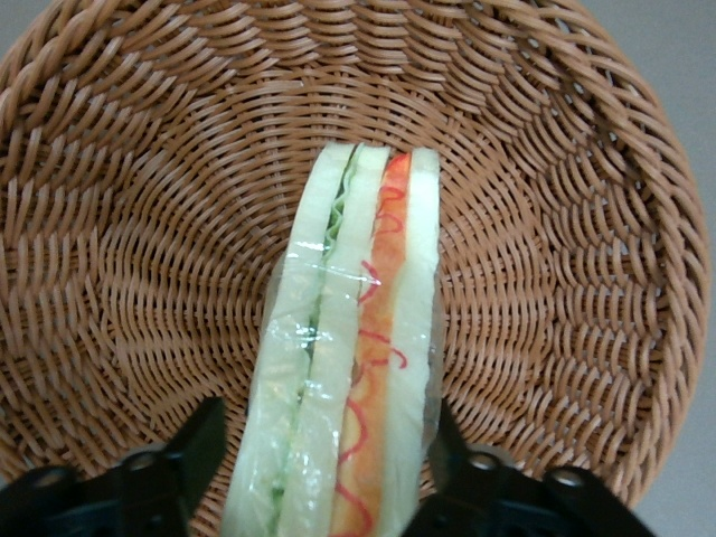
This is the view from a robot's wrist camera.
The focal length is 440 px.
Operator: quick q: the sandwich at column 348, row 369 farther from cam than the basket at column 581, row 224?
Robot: no
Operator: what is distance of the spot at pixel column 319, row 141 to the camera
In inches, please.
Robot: Looks like 7.6 inches.
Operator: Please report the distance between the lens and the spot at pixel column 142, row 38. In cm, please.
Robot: Around 15.7 centimetres.
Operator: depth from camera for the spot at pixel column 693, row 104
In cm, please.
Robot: It's roughly 20.0 centimetres from the lens.
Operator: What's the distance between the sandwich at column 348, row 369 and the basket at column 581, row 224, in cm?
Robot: Straight line: 12.3 centimetres.
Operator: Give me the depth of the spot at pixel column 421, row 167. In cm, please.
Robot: It's about 16.4 centimetres away.
